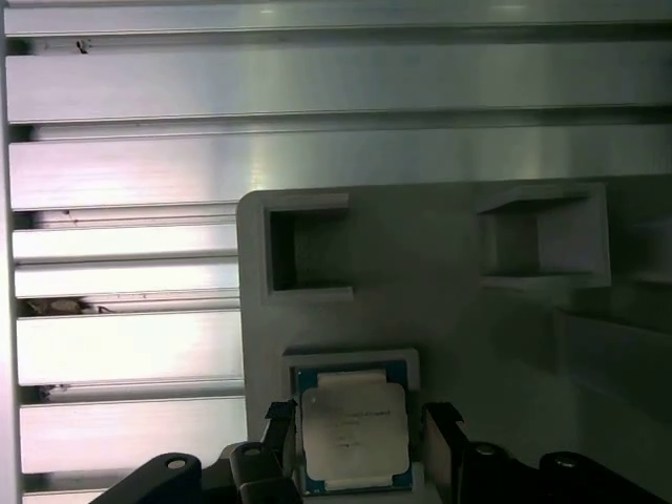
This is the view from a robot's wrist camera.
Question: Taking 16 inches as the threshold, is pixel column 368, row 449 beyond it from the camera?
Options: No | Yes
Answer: No

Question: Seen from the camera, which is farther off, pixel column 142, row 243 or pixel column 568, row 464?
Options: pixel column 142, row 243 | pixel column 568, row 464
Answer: pixel column 142, row 243

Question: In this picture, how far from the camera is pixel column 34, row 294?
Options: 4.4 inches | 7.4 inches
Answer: 7.4 inches

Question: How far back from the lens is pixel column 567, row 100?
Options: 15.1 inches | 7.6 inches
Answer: 7.6 inches

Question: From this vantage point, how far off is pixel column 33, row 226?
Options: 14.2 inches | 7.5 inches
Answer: 7.5 inches

